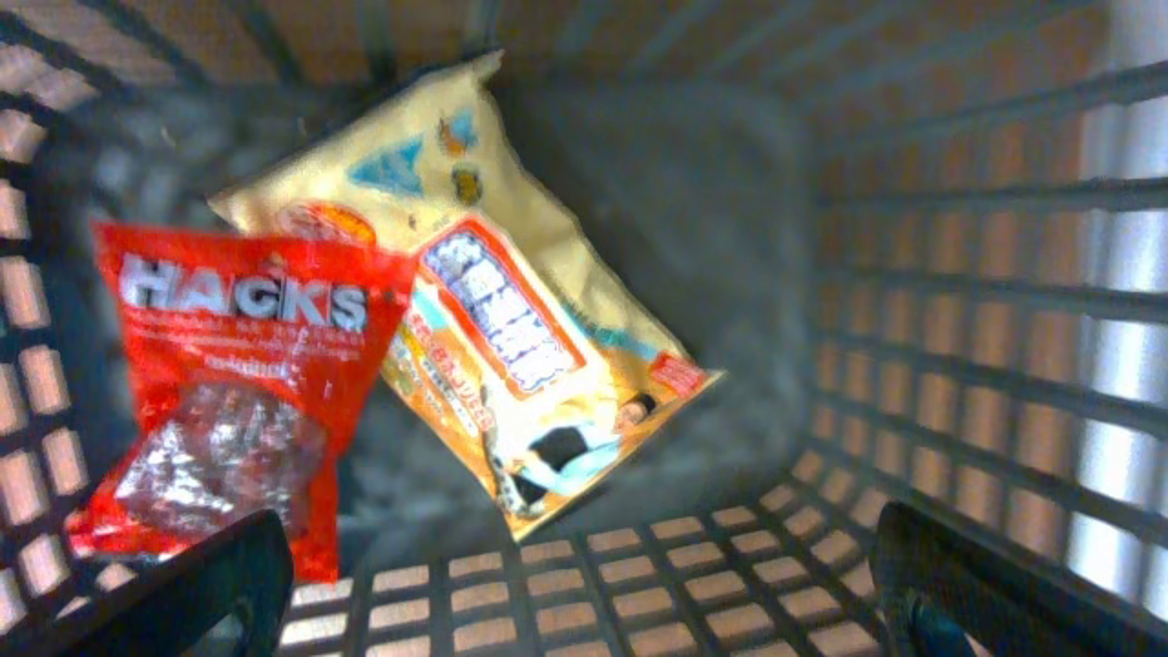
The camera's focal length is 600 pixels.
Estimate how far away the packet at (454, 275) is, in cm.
26.2
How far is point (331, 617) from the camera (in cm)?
26.4
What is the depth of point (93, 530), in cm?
24.8
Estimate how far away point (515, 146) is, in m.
0.285
